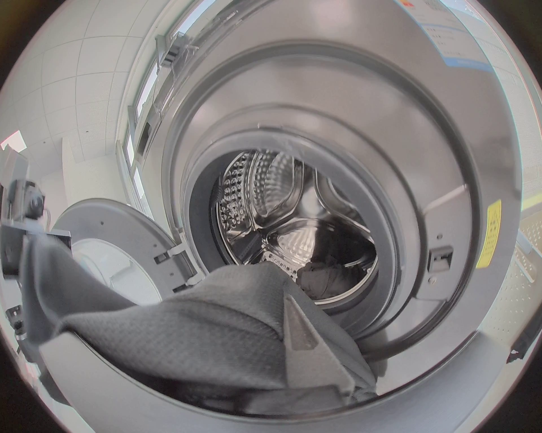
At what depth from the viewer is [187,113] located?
0.496 feet

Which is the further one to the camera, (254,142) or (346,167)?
(254,142)

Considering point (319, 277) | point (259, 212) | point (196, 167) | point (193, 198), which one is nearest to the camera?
point (196, 167)

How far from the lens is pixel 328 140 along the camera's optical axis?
92mm

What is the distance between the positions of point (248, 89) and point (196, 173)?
12.1 centimetres

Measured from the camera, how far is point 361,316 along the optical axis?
0.422 feet

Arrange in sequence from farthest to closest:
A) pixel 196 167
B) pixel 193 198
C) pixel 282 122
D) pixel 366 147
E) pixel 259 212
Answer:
pixel 259 212 → pixel 193 198 → pixel 196 167 → pixel 282 122 → pixel 366 147

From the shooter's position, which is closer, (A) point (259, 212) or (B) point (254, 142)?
(B) point (254, 142)

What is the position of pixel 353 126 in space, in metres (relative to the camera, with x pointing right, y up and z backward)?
(0.056, 0.061, -0.082)

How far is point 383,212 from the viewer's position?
0.088m

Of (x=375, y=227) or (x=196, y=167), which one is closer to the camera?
(x=375, y=227)

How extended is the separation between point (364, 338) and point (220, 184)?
32.4 centimetres

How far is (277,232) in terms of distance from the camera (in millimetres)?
527

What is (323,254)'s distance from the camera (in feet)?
1.498

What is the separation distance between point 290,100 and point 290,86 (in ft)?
0.039

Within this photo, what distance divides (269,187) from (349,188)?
40.7 centimetres

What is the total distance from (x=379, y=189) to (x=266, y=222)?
45.8 cm

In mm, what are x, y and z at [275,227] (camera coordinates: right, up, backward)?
(13, -40, -519)

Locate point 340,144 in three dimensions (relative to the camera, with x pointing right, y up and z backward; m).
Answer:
(0.048, 0.050, -0.090)

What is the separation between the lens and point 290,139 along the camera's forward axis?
103mm

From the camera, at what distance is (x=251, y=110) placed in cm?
11.4

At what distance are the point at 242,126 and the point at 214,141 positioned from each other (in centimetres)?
4.0

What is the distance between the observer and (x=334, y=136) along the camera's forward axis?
9.0cm
